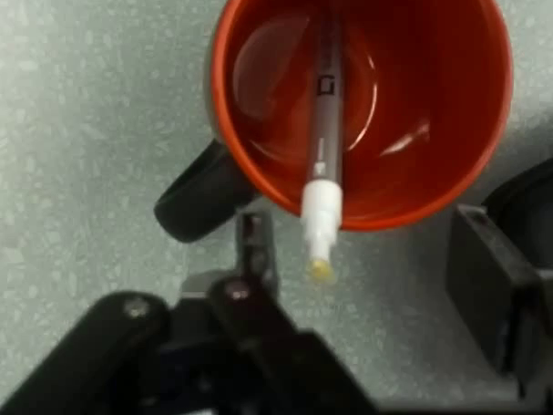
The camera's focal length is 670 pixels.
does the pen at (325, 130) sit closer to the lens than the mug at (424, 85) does yes
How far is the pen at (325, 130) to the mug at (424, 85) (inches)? 2.2 inches or so.
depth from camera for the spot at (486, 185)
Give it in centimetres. Maybe 29.4 centimetres.
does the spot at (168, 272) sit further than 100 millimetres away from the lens yes
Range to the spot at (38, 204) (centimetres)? It's roughly 25.7 centimetres from the lens.
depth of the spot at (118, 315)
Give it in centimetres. 11.5 centimetres, roughly.
